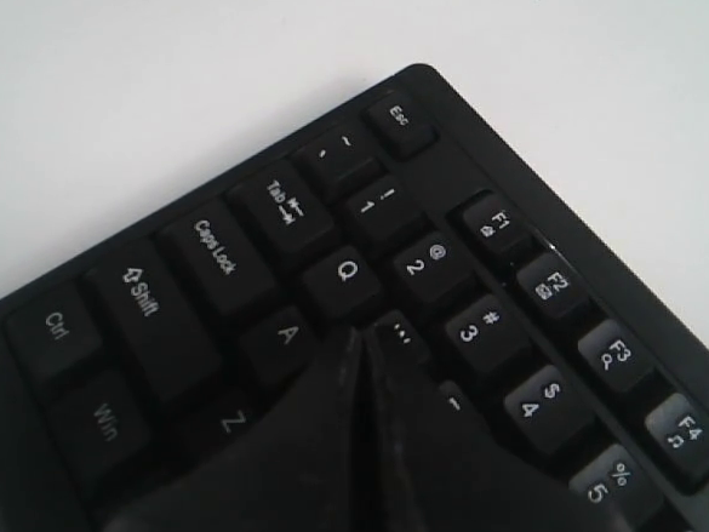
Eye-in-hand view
[request] If I drew a straight line from pixel (533,38) to the keys seen at (210,258), how long would it be? In meters, please. Digits only.
[reply] 0.128
[request] If I drew a straight line from pixel (188,75) to pixel (649,135), how long would it be? In meters, please. Digits only.
[reply] 0.139
[request] If I drew a straight line from pixel (215,99) to pixel (66,235), how long would it be? In meters, please. Digits only.
[reply] 0.057
